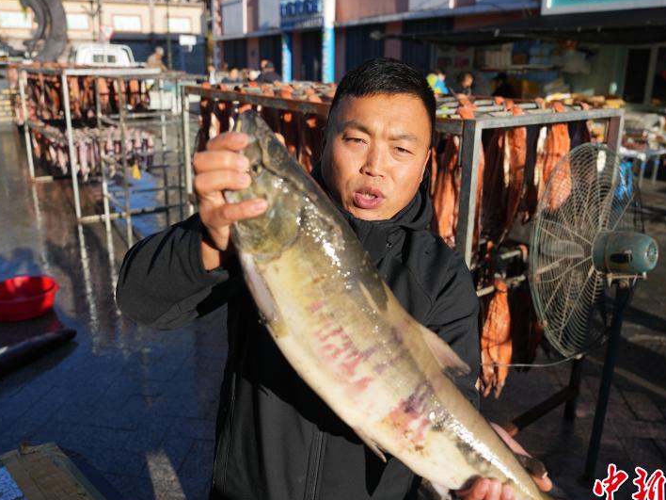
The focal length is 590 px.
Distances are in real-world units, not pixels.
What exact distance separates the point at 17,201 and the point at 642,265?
11.4 metres

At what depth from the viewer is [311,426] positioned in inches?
74.4

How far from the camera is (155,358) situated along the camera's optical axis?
5.57 m

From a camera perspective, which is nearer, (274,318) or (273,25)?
(274,318)

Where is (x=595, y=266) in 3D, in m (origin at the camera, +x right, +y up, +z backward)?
(1.60, -0.10, -3.62)

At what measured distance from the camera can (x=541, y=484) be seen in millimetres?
2050

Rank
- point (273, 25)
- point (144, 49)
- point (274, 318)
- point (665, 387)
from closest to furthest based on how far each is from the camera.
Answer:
point (274, 318)
point (665, 387)
point (273, 25)
point (144, 49)

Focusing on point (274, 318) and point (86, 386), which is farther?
point (86, 386)

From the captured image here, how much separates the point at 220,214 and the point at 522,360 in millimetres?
3651

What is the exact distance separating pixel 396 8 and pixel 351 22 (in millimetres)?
2312

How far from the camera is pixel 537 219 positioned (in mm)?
3492

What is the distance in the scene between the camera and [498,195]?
4.33 m

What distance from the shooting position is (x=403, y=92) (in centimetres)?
191

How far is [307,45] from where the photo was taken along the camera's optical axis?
2498 centimetres

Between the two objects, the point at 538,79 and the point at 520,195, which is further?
the point at 538,79

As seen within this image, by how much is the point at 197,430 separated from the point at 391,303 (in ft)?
10.6

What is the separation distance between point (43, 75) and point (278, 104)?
895 cm

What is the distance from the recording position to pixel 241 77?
15.6 meters

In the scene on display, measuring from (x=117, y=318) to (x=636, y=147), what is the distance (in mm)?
10208

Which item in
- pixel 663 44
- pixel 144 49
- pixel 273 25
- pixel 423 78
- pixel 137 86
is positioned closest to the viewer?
pixel 423 78

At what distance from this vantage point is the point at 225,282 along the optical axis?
69.9 inches

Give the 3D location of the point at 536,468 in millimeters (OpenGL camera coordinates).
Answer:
(703, -755, -2034)

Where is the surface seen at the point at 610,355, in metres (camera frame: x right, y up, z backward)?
(1.76, -0.67, -3.75)
